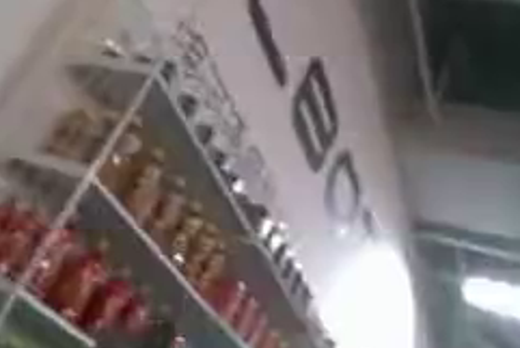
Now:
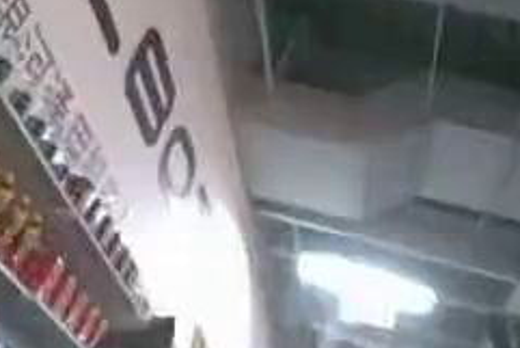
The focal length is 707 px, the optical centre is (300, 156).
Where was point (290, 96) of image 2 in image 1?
[452, 117]
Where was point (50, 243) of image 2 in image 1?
[233, 268]
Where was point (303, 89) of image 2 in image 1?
[465, 110]
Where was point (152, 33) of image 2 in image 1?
[315, 63]
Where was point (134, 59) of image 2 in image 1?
[300, 89]
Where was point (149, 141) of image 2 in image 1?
[315, 168]
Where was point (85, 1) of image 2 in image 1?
[254, 37]
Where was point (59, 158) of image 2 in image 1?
[239, 188]
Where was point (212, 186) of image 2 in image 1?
[377, 211]
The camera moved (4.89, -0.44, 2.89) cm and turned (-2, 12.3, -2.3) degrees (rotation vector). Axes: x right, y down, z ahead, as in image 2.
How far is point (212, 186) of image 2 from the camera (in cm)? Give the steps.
Same point in image 1: (377, 211)
Lens distortion: small
Without the rotation = (377, 211) rotated by (2, -12.3, 2.3) degrees = (223, 186)
Disparity in x = 223 − 212 = 11 px
Pixels from centre = 223 − 300 = -77 px
Depth = (focal length × move right − pixels from centre × move ahead) ÷ disparity = (707 × 4.89 − (-77) × 2.89) ÷ 11 = (3457.23 − (-222.53)) ÷ 11 = 3679.76 ÷ 11 = 334.5 cm
